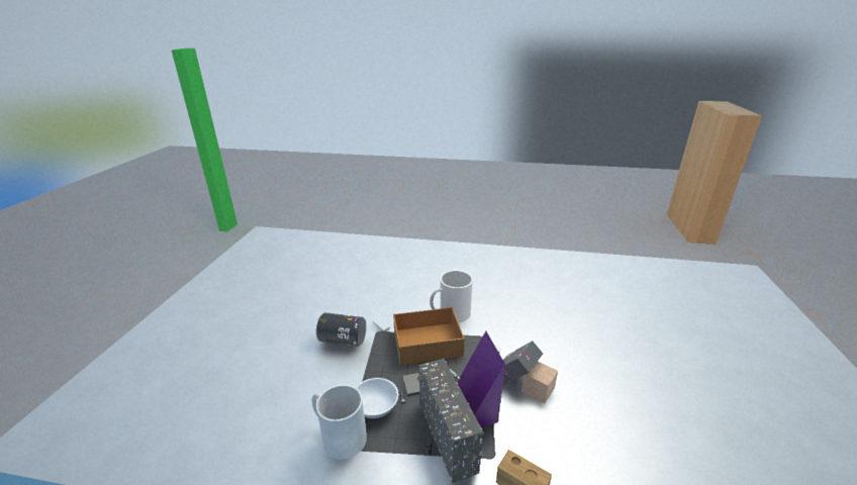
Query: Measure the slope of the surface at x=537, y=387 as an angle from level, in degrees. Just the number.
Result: 89
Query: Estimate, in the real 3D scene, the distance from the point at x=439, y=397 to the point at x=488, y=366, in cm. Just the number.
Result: 12.0
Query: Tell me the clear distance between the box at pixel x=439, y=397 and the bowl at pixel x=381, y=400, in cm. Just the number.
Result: 4.4
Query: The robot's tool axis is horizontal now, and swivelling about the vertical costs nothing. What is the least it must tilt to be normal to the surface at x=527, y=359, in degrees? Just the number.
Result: 53
